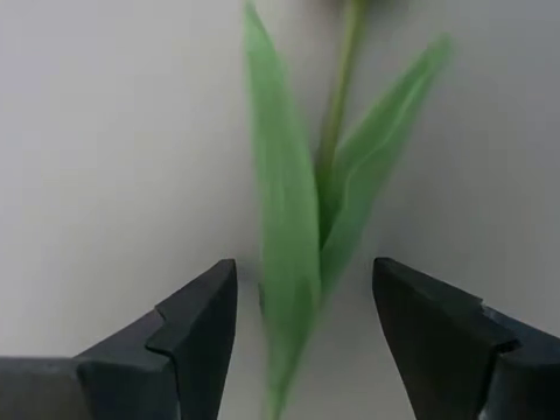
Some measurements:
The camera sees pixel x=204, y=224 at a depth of 10.8 cm.
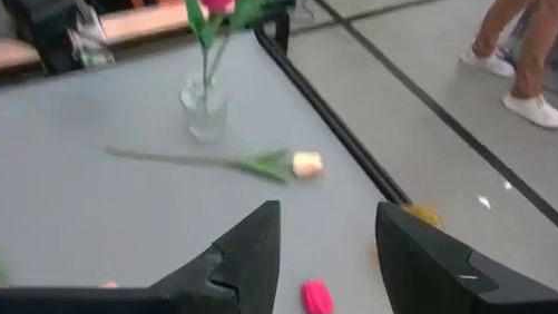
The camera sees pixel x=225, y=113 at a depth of 56.3 cm.
